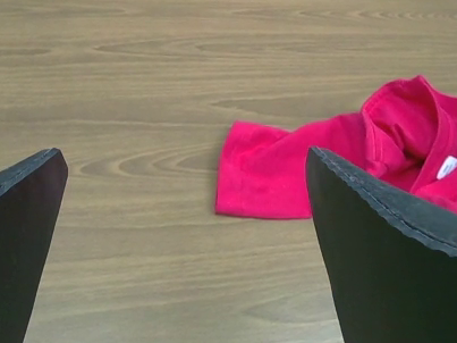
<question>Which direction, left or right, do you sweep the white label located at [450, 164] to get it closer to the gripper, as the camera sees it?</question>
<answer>left</answer>
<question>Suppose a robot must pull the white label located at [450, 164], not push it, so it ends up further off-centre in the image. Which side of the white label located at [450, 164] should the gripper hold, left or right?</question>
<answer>right</answer>
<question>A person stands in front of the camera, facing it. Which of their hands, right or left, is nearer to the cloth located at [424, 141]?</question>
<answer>left</answer>
